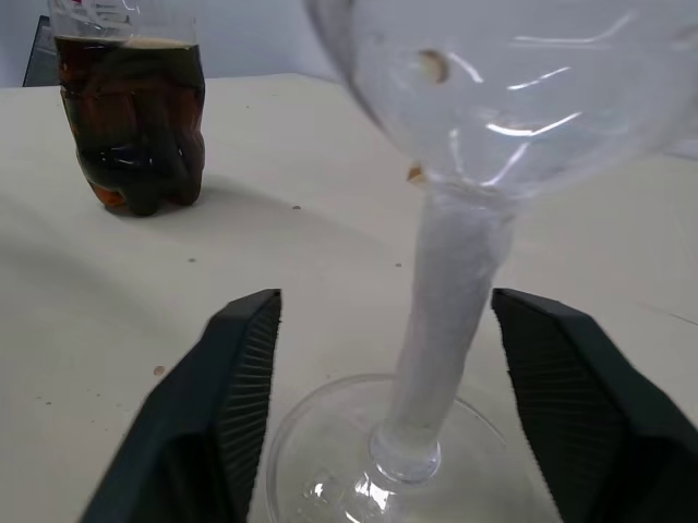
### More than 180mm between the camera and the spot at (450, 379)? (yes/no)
No.

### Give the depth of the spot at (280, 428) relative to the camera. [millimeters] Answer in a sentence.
The depth is 136mm.

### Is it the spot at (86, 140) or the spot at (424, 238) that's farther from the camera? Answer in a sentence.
The more distant is the spot at (86, 140).

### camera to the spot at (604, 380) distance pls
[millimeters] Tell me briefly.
Around 62mm.

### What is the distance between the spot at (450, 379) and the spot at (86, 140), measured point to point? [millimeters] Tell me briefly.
Just about 243mm.

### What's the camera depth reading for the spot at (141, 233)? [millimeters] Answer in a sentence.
It's 257mm away.

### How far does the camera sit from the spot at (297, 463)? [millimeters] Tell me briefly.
125mm from the camera.

